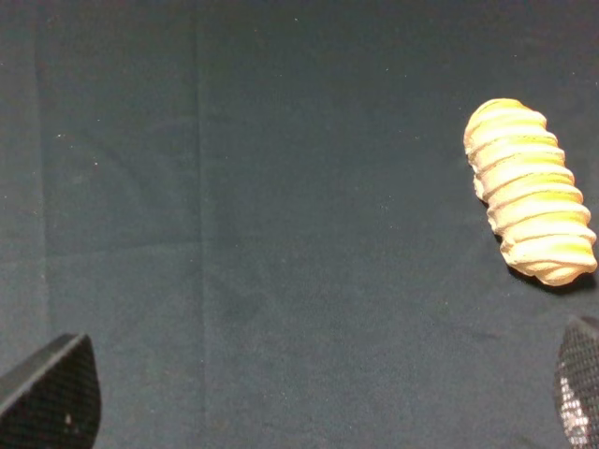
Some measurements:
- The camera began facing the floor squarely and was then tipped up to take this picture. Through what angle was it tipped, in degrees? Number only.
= 31
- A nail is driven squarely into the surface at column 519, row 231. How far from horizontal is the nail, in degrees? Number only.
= 41
